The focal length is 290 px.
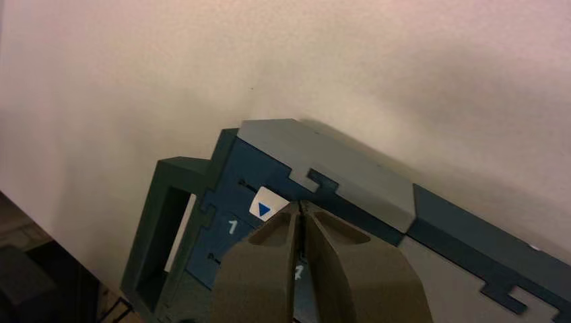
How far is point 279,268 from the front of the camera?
0.244 feet

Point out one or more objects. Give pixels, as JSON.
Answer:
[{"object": "knob", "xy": [268, 208]}]

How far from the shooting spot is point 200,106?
0.271 m

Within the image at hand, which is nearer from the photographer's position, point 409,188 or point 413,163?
point 409,188

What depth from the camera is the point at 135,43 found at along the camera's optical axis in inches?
11.53

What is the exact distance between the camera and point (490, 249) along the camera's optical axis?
5.02 inches

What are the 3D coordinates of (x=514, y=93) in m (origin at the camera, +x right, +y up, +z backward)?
(0.145, 0.043, -0.176)

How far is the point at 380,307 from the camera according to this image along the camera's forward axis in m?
0.069

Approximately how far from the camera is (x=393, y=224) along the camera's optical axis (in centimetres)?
13.3

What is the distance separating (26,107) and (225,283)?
0.472 metres

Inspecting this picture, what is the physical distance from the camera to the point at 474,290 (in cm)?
12.4

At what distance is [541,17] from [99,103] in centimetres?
39.5

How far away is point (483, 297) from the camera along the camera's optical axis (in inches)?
4.84

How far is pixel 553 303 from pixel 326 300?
0.307 ft

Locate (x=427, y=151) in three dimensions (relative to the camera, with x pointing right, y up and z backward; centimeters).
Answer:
(10.2, 0.8, -20.0)

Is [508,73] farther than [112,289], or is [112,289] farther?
[112,289]

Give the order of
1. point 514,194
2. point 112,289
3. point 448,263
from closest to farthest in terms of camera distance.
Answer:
point 448,263, point 514,194, point 112,289

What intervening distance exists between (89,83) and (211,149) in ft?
0.605
